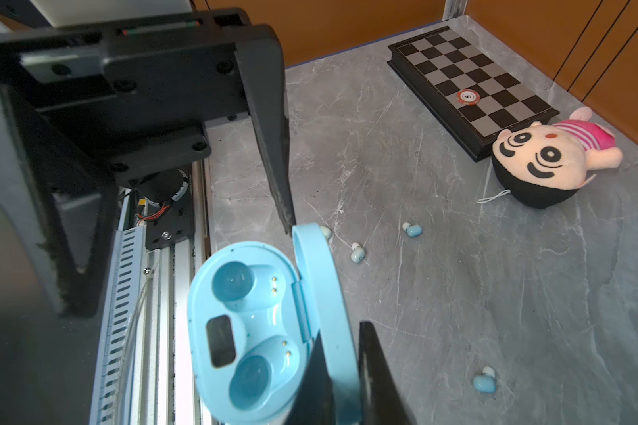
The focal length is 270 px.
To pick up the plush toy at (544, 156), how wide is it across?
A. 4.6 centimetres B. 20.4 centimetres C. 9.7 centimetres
C. 9.7 centimetres
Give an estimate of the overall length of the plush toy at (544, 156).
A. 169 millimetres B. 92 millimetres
A. 169 millimetres
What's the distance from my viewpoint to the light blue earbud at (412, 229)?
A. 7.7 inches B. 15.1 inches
B. 15.1 inches
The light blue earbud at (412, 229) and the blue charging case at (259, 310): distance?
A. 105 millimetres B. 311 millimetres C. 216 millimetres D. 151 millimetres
B. 311 millimetres
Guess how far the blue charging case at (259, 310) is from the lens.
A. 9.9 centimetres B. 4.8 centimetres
A. 9.9 centimetres
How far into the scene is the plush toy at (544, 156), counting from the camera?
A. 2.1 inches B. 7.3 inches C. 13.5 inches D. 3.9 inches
C. 13.5 inches
